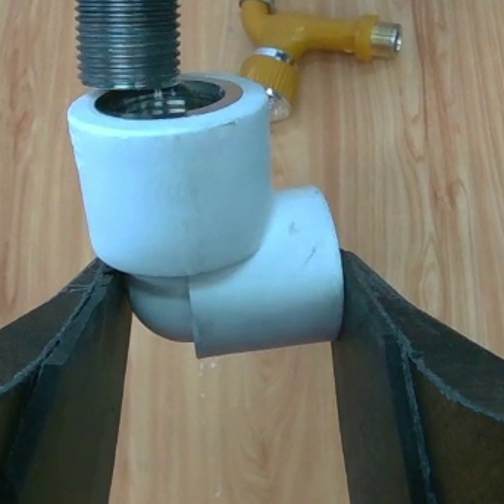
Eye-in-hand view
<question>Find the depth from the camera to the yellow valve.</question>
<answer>0.387 m</answer>
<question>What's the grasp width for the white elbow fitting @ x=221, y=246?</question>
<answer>0.046 m</answer>
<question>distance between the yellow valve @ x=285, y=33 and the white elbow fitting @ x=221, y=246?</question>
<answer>0.294 m</answer>
